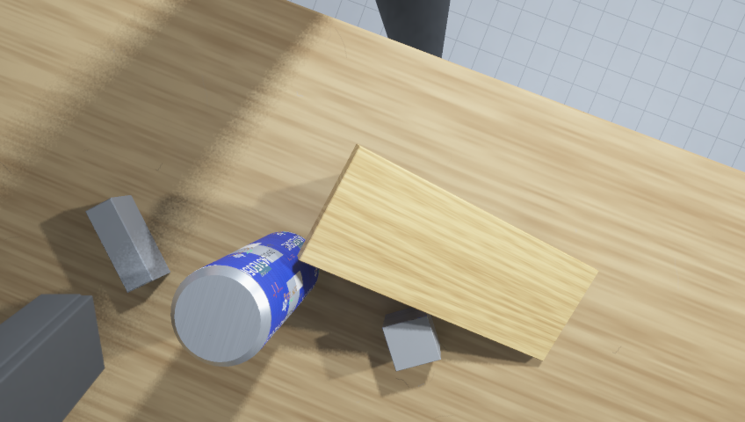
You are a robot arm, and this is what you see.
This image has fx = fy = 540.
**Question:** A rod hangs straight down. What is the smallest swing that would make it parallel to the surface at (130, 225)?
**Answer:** 1 deg

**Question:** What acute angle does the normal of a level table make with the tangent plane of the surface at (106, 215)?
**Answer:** 90 deg

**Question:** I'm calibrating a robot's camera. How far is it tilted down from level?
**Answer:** 82 deg

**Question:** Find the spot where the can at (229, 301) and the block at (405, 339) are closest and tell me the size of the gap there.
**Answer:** 2.2 in

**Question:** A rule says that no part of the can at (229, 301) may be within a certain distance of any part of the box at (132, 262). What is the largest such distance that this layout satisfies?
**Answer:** 2.5 in

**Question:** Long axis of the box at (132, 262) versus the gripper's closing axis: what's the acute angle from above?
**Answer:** 64 deg

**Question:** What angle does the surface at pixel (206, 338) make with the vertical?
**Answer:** 90 deg

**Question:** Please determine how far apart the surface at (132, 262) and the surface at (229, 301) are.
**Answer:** 6.1 in

